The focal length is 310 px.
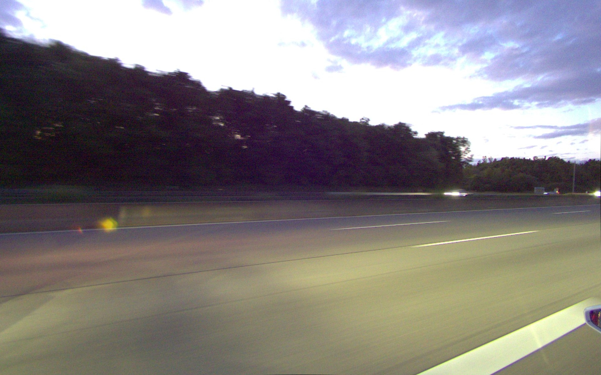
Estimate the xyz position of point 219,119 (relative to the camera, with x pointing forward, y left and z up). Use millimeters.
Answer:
(37387, 10065, 8208)

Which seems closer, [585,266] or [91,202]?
[585,266]

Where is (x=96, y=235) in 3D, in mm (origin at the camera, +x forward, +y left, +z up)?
(9274, 6219, -1310)

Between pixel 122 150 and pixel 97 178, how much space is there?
3.67 meters

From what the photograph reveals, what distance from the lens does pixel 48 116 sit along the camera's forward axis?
28.7m

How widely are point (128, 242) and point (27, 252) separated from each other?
6.48 feet

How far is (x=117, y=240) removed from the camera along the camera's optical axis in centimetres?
829

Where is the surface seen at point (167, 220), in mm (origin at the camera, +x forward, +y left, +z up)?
(12081, 5284, -1146)

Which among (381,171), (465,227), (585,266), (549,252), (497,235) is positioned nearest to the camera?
(585,266)

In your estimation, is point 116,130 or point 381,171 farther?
point 381,171

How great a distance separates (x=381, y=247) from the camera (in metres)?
7.87

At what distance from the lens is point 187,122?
35.2 meters

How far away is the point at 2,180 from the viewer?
28.5 meters

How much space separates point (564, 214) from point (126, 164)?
37.8 m

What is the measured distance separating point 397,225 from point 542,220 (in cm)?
862

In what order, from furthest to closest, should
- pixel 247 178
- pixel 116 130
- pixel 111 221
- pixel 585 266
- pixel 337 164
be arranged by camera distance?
pixel 337 164 > pixel 247 178 > pixel 116 130 > pixel 111 221 > pixel 585 266

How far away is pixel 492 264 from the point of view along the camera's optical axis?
20.3 ft

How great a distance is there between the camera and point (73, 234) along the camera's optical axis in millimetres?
9144

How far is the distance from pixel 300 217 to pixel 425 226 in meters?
5.72

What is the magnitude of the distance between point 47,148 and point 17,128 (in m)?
3.58

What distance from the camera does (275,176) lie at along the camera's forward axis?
42388 millimetres

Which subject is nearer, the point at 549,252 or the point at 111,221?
the point at 549,252

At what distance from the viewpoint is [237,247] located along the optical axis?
7.72m
